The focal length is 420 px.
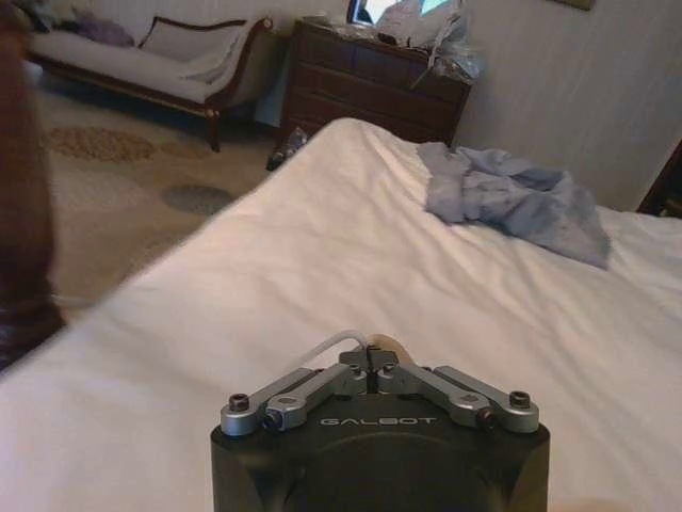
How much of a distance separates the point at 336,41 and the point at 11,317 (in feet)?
8.392

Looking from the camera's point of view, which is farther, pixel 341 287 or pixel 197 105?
pixel 197 105

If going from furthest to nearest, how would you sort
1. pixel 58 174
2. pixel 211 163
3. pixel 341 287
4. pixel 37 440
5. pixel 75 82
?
pixel 75 82, pixel 211 163, pixel 58 174, pixel 341 287, pixel 37 440

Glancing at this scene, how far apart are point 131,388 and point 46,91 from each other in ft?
11.706

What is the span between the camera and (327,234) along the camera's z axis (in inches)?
24.42

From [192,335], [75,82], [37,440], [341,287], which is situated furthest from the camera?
[75,82]

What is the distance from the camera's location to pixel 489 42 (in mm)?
2882

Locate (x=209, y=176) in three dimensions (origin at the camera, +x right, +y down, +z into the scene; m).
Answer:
(-0.764, -0.485, 2.392)

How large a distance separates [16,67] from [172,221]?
1.524 metres

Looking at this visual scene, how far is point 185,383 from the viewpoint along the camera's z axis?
33.4 centimetres

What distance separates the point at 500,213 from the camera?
0.836m

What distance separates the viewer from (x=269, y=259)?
51.4 cm

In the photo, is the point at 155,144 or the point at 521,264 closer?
the point at 521,264

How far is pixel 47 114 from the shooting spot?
8.441 ft

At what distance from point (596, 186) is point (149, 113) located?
11.200 feet

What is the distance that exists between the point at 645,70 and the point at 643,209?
0.961m

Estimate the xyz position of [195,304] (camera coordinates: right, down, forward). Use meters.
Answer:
(-0.148, 0.043, 0.421)

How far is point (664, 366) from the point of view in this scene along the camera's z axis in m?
0.539

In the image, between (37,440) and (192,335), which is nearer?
(37,440)

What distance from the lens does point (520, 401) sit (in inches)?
5.49

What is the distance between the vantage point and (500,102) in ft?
9.961

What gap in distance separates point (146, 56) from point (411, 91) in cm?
189.1

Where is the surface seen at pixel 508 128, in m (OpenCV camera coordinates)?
(1.227, -0.986, 3.101)
